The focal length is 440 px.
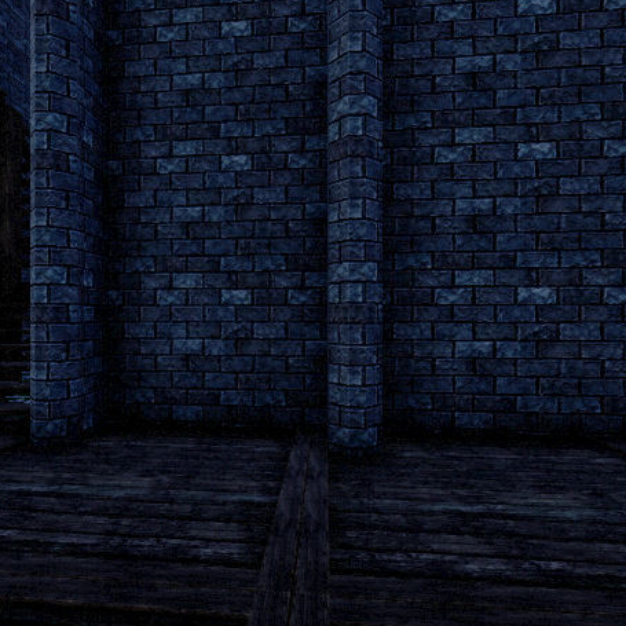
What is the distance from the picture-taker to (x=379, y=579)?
2068 millimetres

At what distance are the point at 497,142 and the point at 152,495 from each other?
185 inches

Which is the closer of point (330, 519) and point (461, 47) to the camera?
point (330, 519)

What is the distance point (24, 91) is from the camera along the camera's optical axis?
9.78 m

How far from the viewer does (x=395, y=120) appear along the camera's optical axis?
484cm

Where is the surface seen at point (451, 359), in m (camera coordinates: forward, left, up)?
(4.80, -1.45, -0.50)

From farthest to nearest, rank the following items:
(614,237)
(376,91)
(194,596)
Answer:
(614,237), (376,91), (194,596)

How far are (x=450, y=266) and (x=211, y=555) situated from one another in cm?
368

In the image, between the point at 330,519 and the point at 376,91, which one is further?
the point at 376,91

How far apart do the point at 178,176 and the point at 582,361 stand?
187 inches

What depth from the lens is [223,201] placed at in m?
4.88

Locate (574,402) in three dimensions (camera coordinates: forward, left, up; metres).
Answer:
(4.77, -2.66, -0.92)

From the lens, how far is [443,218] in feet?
15.8

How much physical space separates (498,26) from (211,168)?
337cm

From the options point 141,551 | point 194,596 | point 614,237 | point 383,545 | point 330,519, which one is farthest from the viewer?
point 614,237

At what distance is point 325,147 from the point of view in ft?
15.9

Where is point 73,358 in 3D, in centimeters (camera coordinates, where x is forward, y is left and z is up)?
(422, 241, -46)

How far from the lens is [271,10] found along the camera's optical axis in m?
4.89

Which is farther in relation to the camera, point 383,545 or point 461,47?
point 461,47

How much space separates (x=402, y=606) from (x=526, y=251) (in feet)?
12.8

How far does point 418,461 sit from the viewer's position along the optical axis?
153 inches

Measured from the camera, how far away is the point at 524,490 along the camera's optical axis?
10.9 ft

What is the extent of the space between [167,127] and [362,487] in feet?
14.1
